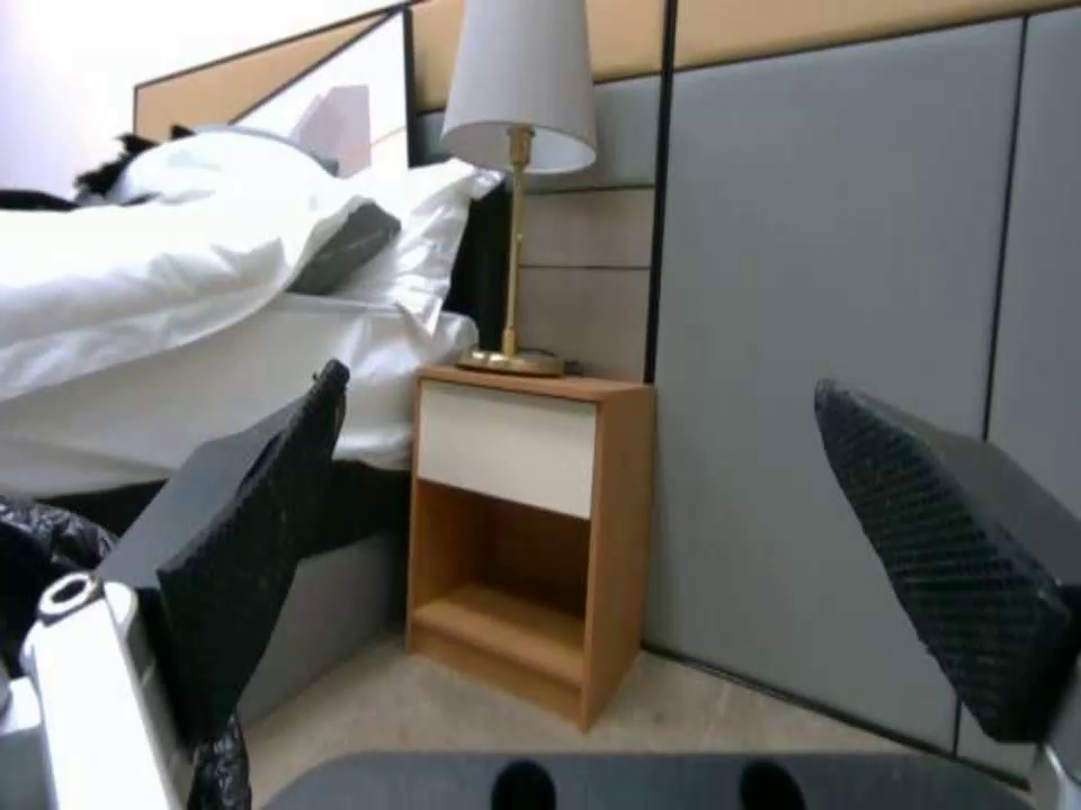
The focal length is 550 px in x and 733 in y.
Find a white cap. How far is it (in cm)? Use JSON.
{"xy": [524, 71], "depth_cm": 93.3}
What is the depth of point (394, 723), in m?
0.864
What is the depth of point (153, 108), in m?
1.976
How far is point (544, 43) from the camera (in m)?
0.944
